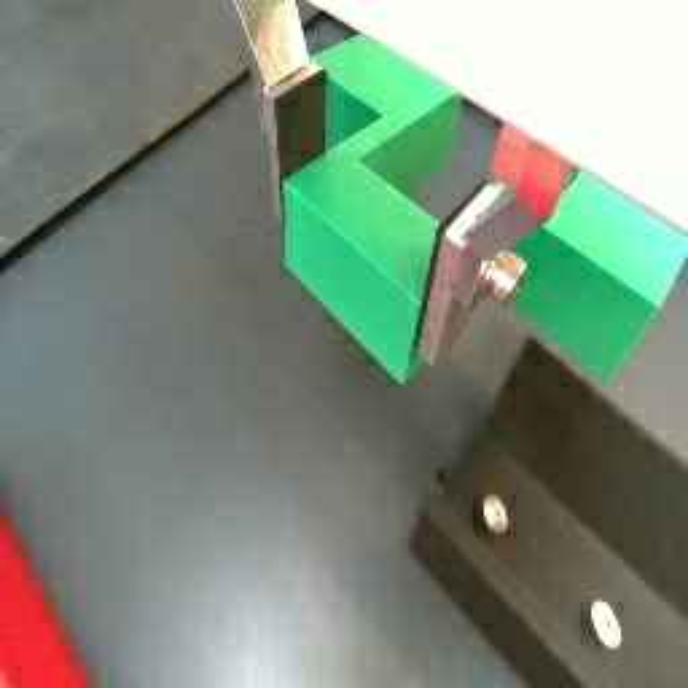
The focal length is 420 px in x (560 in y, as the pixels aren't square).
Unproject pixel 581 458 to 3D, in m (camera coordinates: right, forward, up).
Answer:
(0.109, 0.184, -0.037)

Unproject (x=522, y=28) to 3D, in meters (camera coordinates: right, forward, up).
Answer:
(0.029, 0.064, 0.037)

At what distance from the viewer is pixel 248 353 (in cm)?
23.9

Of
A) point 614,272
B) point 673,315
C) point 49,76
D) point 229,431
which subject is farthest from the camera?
point 49,76

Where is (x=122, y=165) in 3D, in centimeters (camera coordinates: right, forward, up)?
(-15.9, 31.1, 10.1)

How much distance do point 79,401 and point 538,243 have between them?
23.5cm

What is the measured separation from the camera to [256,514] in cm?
20.1

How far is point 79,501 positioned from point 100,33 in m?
0.236

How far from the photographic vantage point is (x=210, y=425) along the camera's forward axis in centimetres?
22.1

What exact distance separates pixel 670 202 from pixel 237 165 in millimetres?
285

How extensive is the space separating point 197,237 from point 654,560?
10.81 inches

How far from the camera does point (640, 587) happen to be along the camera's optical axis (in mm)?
176

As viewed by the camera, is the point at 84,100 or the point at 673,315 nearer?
the point at 673,315

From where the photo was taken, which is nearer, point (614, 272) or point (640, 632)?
point (614, 272)

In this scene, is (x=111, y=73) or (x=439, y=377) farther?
(x=111, y=73)

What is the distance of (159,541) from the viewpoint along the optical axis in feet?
0.646

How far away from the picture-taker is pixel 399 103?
7.60 inches

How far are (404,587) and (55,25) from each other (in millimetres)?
331

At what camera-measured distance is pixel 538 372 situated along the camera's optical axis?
0.623ft

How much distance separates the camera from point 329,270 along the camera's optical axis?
0.157 meters

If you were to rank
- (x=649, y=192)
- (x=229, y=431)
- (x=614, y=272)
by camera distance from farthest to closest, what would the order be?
(x=229, y=431)
(x=614, y=272)
(x=649, y=192)

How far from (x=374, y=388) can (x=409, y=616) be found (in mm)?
85

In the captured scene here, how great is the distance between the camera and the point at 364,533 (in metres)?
0.196
